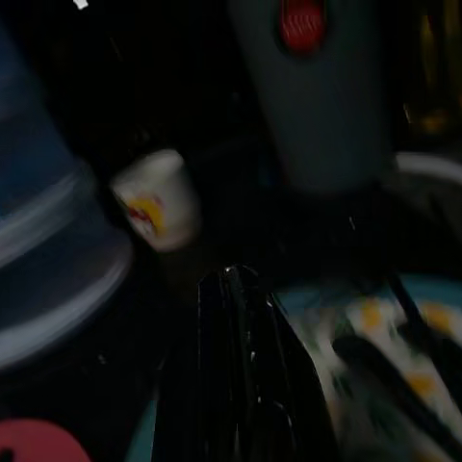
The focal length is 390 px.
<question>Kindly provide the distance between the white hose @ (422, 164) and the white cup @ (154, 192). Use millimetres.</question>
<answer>roughly 275 mm</answer>
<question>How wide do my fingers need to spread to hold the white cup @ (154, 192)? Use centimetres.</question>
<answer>Just about 7.7 cm.</answer>
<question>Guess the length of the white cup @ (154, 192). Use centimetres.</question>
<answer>Around 11.4 cm, longest side.</answer>
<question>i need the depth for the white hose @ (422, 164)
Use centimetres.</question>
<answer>I'd say 39.7 cm.</answer>
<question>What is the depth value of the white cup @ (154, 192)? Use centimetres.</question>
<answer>That's 40.3 cm.</answer>
